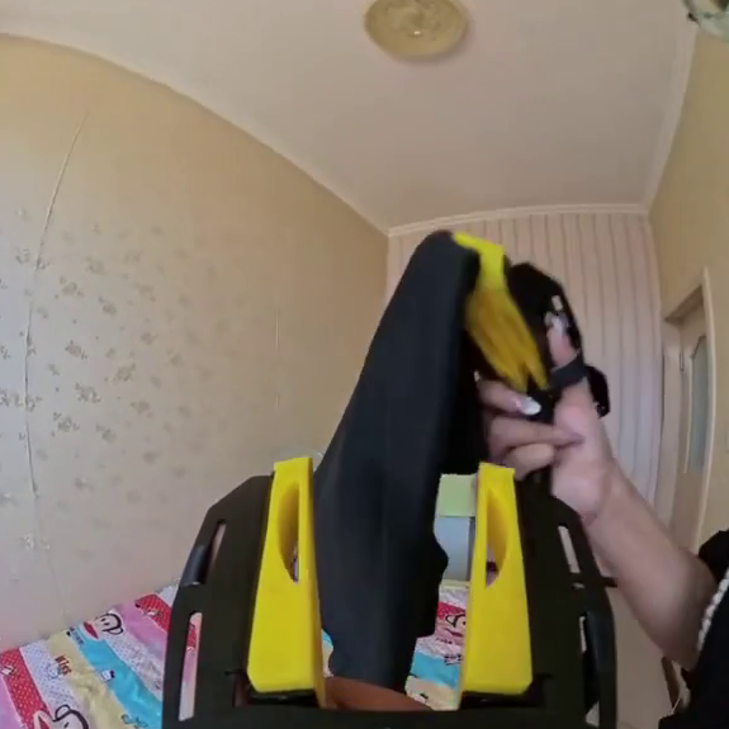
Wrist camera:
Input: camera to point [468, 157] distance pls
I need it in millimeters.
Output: 2247 mm
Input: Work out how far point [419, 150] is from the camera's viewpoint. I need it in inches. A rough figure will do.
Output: 87 in
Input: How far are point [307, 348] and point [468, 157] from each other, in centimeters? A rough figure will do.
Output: 168 cm
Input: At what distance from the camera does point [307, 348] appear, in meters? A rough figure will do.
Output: 2.35 m
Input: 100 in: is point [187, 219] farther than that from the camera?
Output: Nope
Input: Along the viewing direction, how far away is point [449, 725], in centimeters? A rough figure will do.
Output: 3 cm
